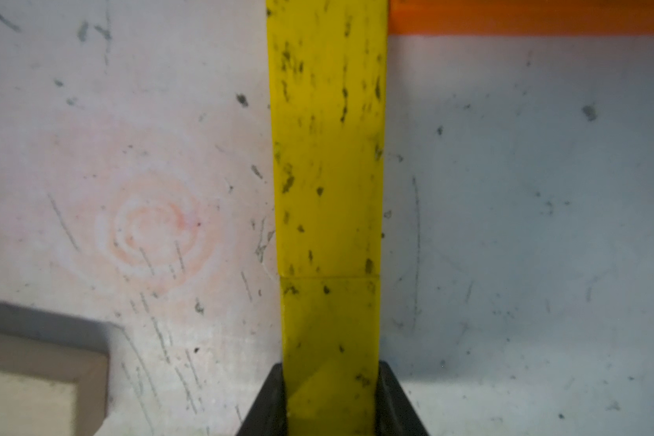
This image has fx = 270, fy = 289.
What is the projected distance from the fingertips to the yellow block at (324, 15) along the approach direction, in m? 0.015 m
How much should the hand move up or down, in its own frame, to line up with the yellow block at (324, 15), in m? Up: 0.101 m
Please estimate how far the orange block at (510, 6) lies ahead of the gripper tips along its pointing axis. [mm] 17 mm
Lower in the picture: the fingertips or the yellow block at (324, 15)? The fingertips
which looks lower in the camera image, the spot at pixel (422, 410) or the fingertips The spot at pixel (422, 410)
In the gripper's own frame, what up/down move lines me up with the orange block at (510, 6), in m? Up: 0.103 m
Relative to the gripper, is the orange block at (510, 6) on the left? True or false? False
